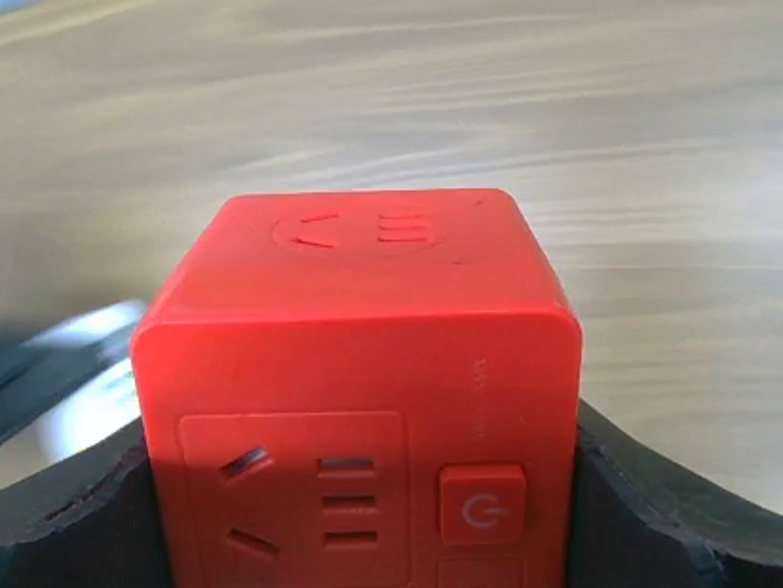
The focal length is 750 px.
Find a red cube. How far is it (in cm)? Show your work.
Position in the image: (356, 360)
Opposite edges: (145, 427), (574, 416)
Span in the image = sqrt((574 - 145)^2 + (427 - 416)^2) = 429 px
Physical span: about 5.8 cm
Depth = focal length * physical span / span in the image = 750 * 5.8 / 429 = 10.1 cm
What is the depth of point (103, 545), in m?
0.091
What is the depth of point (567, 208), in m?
0.329
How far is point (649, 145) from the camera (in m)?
0.317
